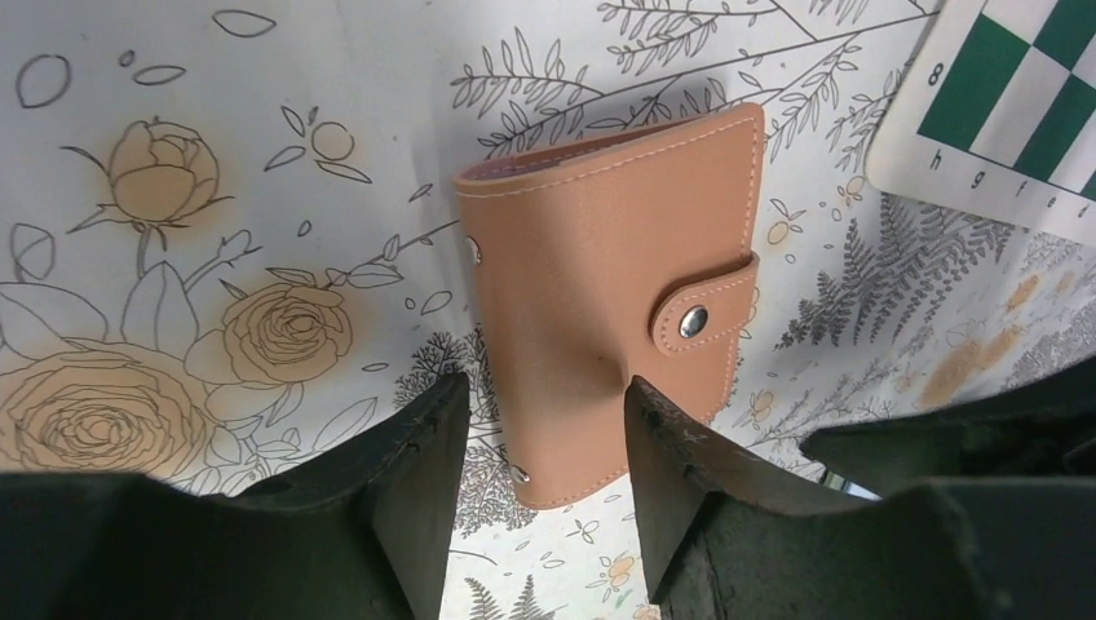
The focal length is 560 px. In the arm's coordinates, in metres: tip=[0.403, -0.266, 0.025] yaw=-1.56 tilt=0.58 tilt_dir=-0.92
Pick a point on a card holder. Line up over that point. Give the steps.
Card holder: pixel (606, 220)
Where the gripper would land: (542, 385)
Gap right in the picture ≈ 0.012 m
Gap up in the picture ≈ 0.049 m
Picture right, in the arm's axes = (cos(yaw), sin(yaw)) = (cos(-1.56), sin(-1.56)) = (0.011, -1.000)
Picture up, in the arm's axes = (-sin(yaw), cos(yaw)) = (1.000, 0.011)
Move = gap right * picture right + gap up * picture up = 0.012 * (0.011, -1.000) + 0.049 * (1.000, 0.011) = (0.049, -0.011) m
Goal = tip + move = (0.403, -0.266) + (0.049, -0.011) = (0.452, -0.277) m
Distance to move = sqrt(0.049^2 + (-0.011)^2) = 0.050 m
Already lined up (within 0.02 m)? 0.050 >= 0.02, so no
